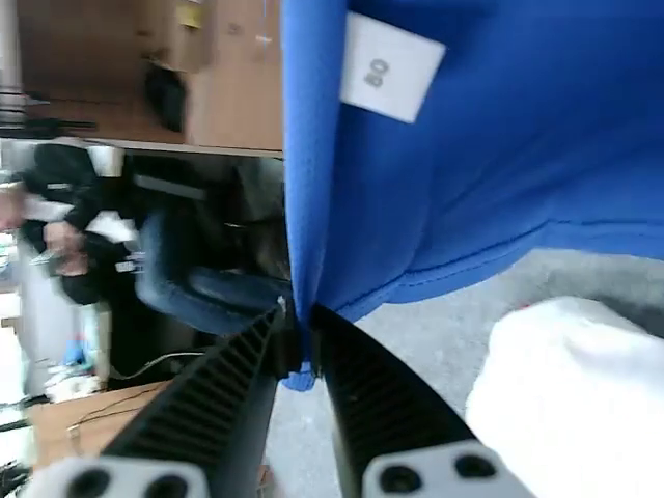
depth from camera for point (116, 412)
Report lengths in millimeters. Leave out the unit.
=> 1711
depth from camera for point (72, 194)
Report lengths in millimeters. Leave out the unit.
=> 1521
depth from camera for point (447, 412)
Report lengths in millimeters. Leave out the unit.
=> 89
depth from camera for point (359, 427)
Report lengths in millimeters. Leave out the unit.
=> 87
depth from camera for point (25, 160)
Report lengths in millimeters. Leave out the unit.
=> 1450
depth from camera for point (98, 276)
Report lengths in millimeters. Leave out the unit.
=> 1725
